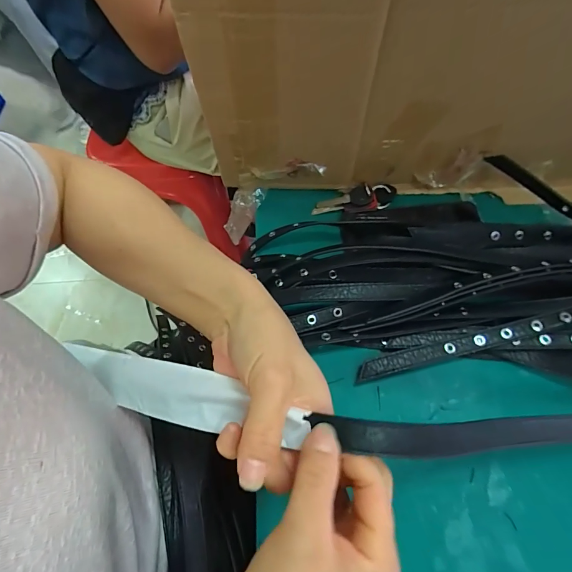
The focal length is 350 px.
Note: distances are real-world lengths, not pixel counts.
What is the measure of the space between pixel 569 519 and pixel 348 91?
1.388ft

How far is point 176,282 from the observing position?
259 millimetres

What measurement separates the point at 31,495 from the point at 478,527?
0.330 m

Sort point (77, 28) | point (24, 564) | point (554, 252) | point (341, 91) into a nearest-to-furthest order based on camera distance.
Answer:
point (24, 564), point (341, 91), point (554, 252), point (77, 28)

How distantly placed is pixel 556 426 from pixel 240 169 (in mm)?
396

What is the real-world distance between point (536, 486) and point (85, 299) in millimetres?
1305

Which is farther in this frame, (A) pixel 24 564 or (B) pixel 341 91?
(B) pixel 341 91

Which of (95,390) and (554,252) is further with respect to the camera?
(554,252)

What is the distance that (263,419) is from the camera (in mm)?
186

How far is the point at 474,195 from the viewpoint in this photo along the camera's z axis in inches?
17.90

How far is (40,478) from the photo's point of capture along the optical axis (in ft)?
0.596

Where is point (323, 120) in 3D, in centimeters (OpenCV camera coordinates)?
(3.9, -17.3, 36.8)

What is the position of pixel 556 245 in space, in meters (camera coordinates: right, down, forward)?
(0.295, -0.045, 0.384)

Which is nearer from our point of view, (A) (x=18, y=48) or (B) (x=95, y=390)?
(B) (x=95, y=390)

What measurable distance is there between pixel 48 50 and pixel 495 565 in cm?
151.7

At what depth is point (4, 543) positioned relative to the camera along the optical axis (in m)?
0.163

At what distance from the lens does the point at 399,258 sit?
364 millimetres

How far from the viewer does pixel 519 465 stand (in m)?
0.315

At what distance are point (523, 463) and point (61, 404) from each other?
37.6cm

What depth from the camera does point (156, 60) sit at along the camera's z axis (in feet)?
1.632

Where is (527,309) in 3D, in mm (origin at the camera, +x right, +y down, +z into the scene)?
(252, 24, 366)

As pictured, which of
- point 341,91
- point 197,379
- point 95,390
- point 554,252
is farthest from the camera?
point 554,252

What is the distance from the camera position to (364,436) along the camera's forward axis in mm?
200
